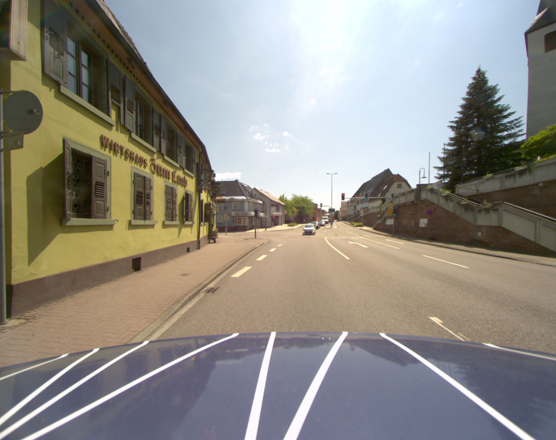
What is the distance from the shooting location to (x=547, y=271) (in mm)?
7991

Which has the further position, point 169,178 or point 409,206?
point 409,206

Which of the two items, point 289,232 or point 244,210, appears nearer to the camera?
point 289,232

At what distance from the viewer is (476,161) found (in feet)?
79.6

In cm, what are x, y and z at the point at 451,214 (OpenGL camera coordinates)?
(1451, 46, -1806)

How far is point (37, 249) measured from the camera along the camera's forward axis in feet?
11.4

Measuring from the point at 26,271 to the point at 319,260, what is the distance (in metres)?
8.75

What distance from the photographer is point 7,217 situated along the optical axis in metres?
3.05

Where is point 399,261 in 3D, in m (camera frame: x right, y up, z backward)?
(5.21, -1.81, -9.18)

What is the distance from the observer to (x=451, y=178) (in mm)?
24600

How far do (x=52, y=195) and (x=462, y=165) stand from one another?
32.4 meters

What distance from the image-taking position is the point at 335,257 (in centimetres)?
1049

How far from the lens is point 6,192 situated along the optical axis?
3045 mm

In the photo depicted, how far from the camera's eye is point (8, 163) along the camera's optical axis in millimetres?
2959

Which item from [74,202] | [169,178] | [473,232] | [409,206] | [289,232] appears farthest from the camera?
[289,232]

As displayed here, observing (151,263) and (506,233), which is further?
(506,233)

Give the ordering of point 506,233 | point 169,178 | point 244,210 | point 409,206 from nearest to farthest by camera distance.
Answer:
point 169,178 < point 506,233 < point 409,206 < point 244,210

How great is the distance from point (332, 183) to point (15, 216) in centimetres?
4845

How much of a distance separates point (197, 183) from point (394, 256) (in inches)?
431

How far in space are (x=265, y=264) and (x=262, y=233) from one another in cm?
2693

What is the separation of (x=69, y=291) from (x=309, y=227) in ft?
89.7

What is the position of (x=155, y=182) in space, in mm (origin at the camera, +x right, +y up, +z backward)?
(-4294, 1287, -7342)

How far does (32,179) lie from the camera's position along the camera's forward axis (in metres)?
3.41
